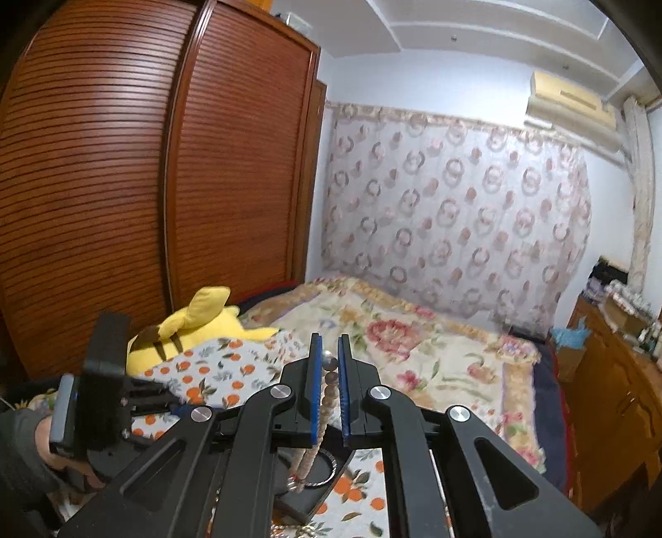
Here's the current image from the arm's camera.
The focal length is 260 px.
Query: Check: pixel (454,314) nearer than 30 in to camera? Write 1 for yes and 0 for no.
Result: 0
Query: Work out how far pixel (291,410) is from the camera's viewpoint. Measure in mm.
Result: Roughly 74 mm.
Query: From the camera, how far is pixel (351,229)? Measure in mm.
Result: Somewhere near 2224 mm.
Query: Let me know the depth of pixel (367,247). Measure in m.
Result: Pixel (367,247) sits about 2.198 m away.
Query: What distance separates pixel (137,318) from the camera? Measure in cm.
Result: I'd estimate 74.2 cm.
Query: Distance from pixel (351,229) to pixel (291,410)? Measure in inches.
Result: Looks like 87.2 in.
